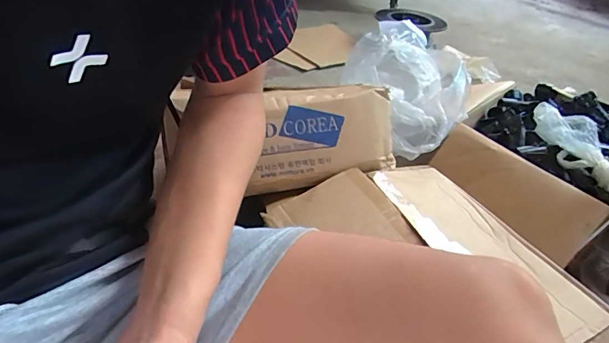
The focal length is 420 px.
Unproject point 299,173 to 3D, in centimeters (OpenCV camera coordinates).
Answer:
(-0.5, 0.3, 56.8)

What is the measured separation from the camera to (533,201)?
24.04 inches

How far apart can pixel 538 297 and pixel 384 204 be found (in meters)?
0.241

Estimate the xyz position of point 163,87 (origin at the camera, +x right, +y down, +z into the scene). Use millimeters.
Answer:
(-88, -53, 269)

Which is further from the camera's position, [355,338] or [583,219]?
[583,219]

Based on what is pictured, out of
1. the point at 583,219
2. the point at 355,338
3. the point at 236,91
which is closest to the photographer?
the point at 355,338

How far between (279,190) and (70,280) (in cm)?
30.0

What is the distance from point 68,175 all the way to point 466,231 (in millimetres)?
438

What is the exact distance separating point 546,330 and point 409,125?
0.486 meters

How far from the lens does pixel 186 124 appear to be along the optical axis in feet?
1.282

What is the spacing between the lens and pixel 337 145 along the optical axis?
0.570 meters

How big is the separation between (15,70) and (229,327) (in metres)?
0.228

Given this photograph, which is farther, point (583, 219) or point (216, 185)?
point (583, 219)

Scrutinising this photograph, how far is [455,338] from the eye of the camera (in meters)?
0.294

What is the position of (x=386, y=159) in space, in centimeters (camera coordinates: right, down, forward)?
(12.1, -1.7, 61.1)

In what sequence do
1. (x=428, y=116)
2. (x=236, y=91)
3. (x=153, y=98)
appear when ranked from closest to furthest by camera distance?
(x=153, y=98) < (x=236, y=91) < (x=428, y=116)

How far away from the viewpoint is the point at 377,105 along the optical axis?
58.6 cm

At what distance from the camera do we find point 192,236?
316 mm

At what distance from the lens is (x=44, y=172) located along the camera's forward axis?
27.6 centimetres

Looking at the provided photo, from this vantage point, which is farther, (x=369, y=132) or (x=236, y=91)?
(x=369, y=132)

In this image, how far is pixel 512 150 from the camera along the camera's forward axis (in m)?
0.660

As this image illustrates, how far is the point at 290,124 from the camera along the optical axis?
548mm

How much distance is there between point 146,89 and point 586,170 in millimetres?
654
